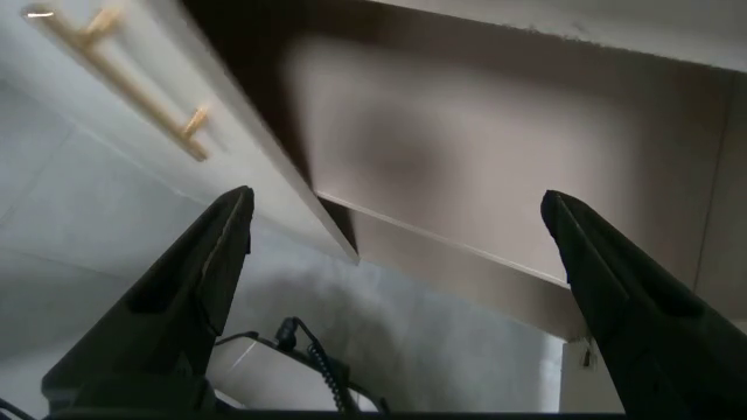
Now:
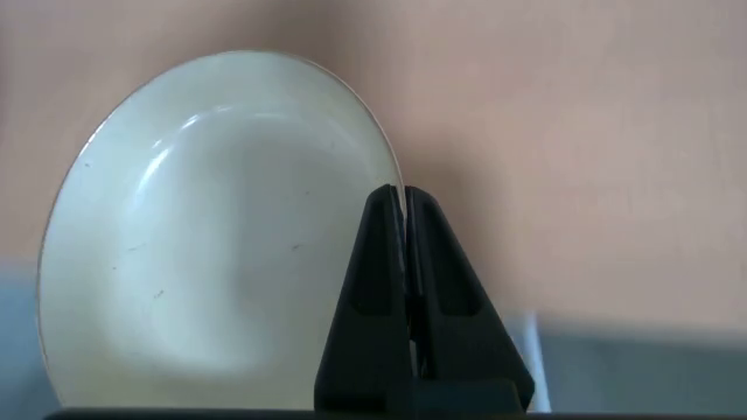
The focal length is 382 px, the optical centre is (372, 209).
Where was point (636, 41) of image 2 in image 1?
out of view
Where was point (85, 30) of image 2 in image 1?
out of view
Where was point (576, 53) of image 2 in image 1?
out of view
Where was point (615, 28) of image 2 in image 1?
out of view
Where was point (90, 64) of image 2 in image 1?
out of view
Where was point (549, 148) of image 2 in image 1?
out of view
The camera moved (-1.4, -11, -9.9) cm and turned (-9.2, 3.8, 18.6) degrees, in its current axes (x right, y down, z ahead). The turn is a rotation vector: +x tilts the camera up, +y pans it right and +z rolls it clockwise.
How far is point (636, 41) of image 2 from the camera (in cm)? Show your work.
Match in image 1: out of view, so can't triangulate
Estimated depth ≈ 17.3 cm
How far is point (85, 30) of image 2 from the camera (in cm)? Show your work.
Match in image 1: out of view, so can't triangulate
Estimated depth ≈ 22.4 cm
